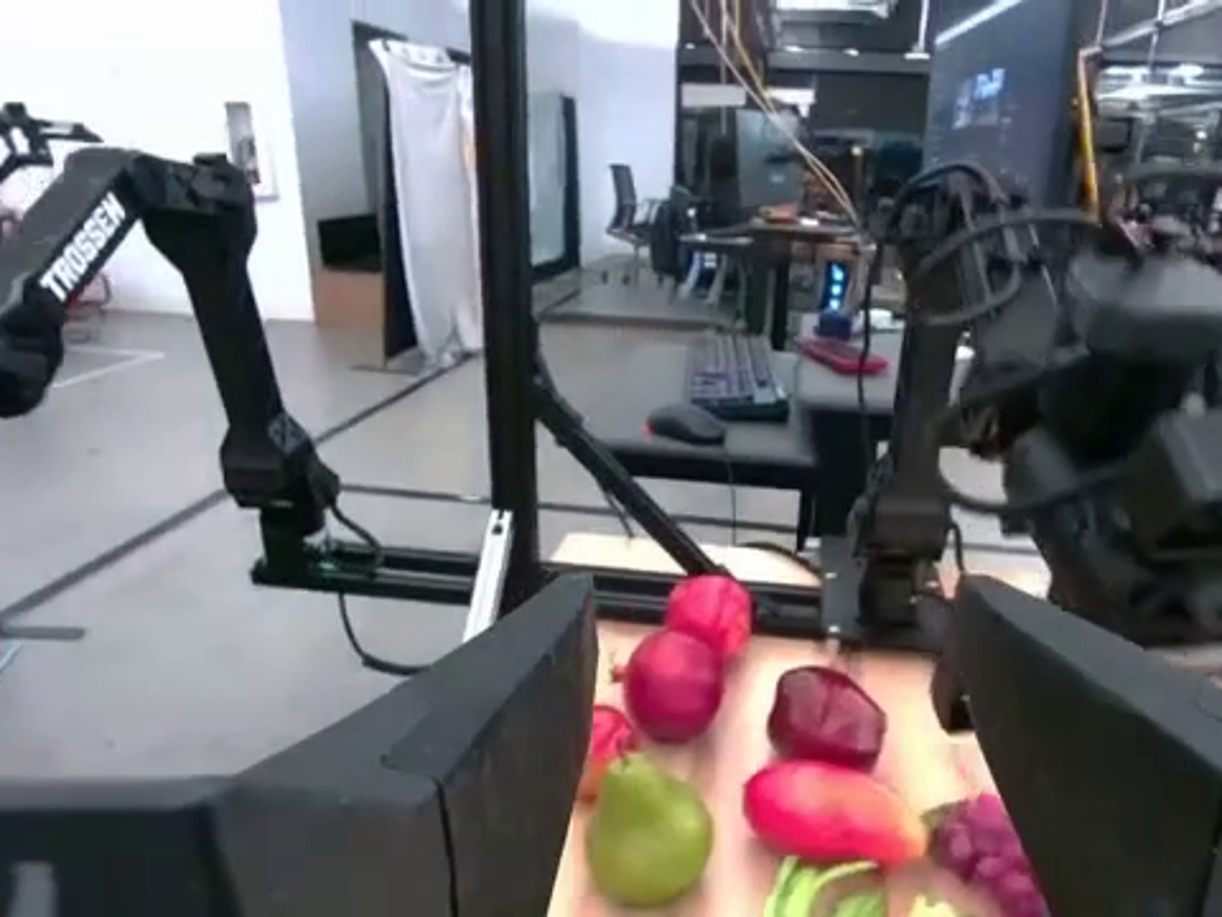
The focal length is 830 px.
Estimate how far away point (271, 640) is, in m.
2.18
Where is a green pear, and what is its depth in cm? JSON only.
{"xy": [650, 836], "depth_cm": 48.2}
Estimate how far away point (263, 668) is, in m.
2.06
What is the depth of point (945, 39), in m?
1.30
